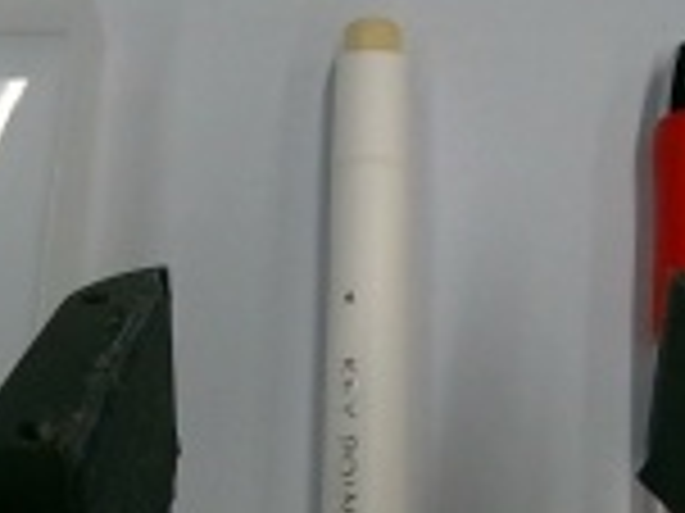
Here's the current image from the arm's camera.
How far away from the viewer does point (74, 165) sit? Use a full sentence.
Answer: The estimated depth of point (74, 165) from the camera is 170 mm.
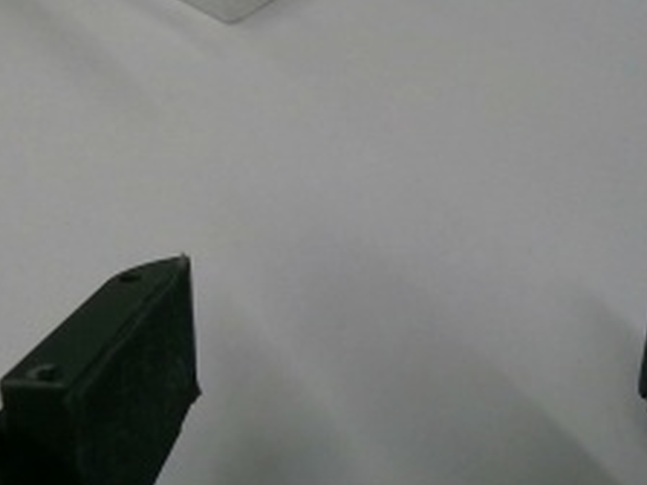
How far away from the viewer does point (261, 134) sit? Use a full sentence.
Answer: The estimated depth of point (261, 134) from the camera is 161 mm.
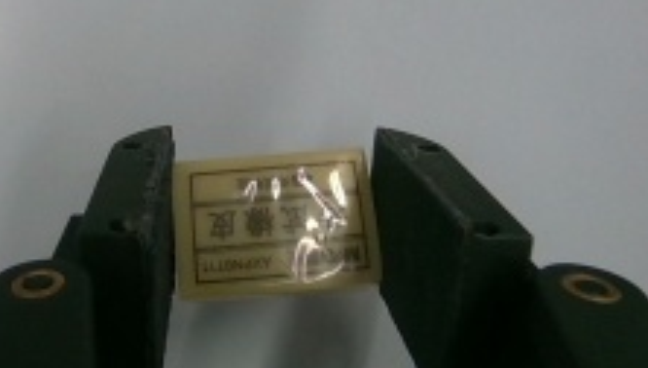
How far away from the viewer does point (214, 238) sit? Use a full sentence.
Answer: The estimated depth of point (214, 238) from the camera is 94 mm.
